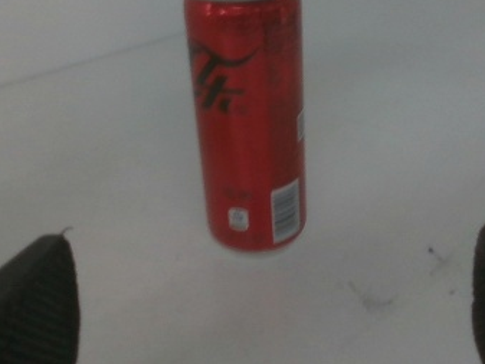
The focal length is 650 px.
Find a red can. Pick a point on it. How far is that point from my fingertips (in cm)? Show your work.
Where the fingertips would meet: pixel (274, 280), depth ≈ 11.9 cm
Red can: pixel (243, 23), depth ≈ 28.9 cm
Forward = object depth - fingertip depth = 28.9 - 11.9 = 17.0 cm
Right of the fingertips ≈ -0.8 cm
Down from the fingertips ≈ -7.0 cm
Total distance = √(forward² + right² + down²) = √(17.0² + (-0.8)² + (-7.0)²) = 18.4 cm
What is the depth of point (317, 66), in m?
0.57
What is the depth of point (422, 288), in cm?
34.0
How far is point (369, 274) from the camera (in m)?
0.35
